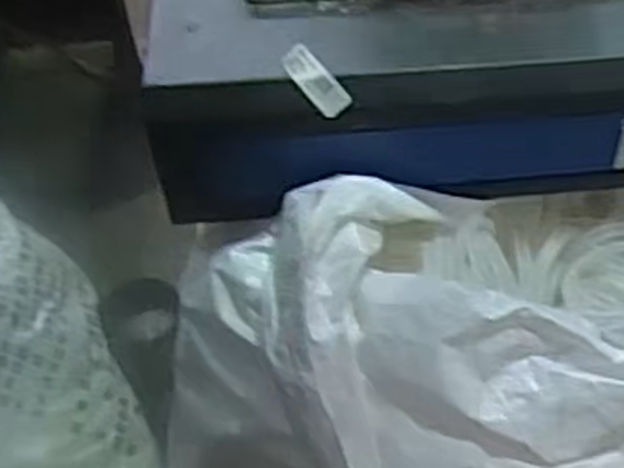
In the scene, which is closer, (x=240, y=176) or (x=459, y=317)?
(x=459, y=317)

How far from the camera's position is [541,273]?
55.2 centimetres

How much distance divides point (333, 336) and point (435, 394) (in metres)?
0.06

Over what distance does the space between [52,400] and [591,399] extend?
24.18 inches

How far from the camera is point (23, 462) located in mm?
932

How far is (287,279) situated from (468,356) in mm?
106

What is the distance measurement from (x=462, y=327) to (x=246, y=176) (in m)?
0.16

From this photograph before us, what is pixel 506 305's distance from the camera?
478 mm

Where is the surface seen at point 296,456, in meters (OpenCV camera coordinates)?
(-0.007, 0.120, 0.514)

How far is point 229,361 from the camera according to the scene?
1.812ft

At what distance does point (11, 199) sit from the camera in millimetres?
1608

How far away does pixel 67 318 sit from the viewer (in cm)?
98.8

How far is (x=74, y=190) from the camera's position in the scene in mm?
1708

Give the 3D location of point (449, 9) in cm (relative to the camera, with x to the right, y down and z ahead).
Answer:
(7.9, -13.0, 52.7)

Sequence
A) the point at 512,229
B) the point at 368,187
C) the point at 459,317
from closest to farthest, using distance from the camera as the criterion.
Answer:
the point at 459,317, the point at 368,187, the point at 512,229

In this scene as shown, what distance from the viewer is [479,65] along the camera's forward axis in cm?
50.1

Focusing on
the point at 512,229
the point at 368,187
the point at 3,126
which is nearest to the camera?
the point at 368,187

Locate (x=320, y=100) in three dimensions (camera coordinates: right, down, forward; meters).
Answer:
(0.005, -0.072, 0.502)

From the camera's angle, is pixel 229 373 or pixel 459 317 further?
pixel 229 373

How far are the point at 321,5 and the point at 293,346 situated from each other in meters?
0.20

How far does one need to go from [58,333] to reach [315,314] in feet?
1.77

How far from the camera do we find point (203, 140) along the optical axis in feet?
1.74

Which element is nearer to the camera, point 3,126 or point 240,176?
point 240,176
